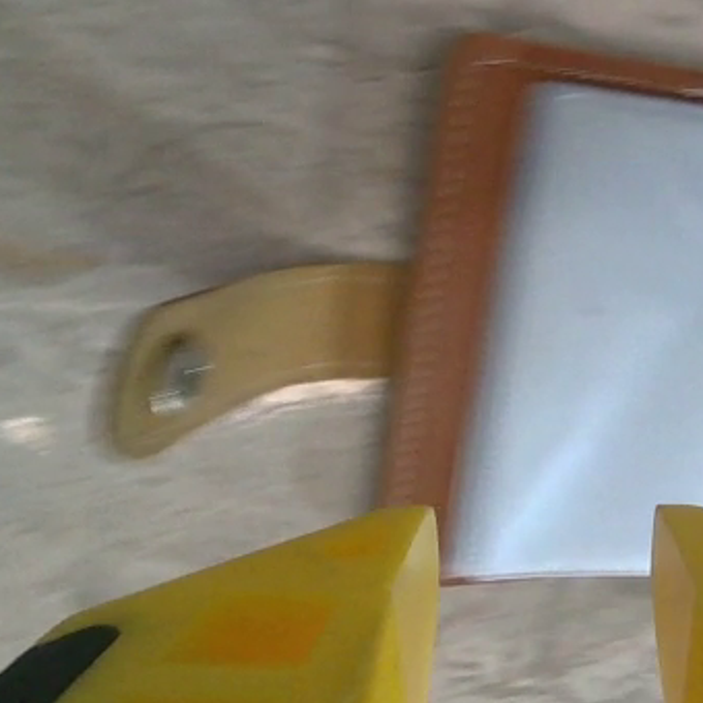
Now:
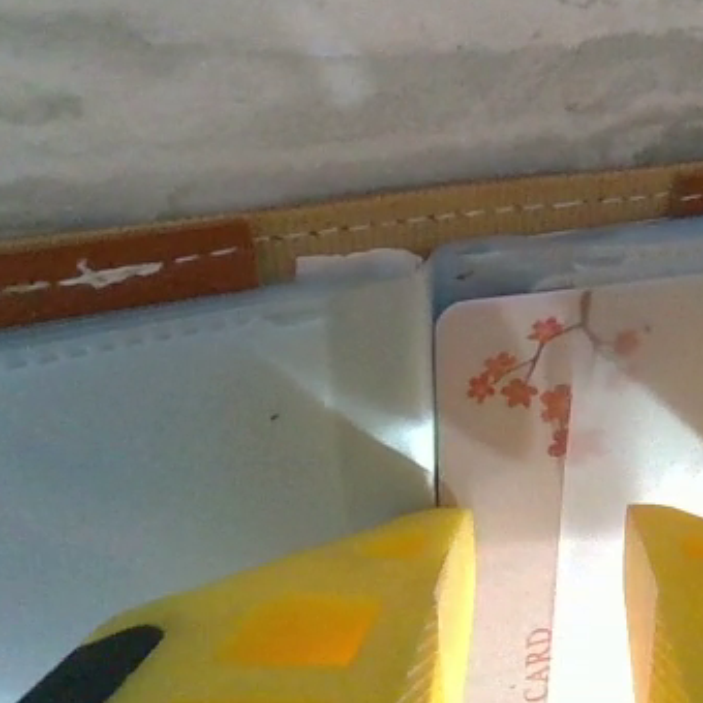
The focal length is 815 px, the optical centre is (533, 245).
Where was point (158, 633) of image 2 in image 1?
on the gripper
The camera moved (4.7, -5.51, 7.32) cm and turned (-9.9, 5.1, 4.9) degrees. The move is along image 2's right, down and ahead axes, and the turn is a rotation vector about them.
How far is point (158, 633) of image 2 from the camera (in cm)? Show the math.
Match in image 1: it moves with the camera, so can't triangulate
Depth by eye ≈ 6.3 cm
